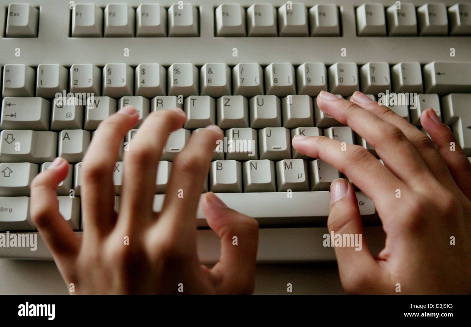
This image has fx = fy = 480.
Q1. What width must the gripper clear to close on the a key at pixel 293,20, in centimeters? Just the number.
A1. 1.9

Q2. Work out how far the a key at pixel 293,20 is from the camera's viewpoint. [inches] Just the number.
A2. 11.0

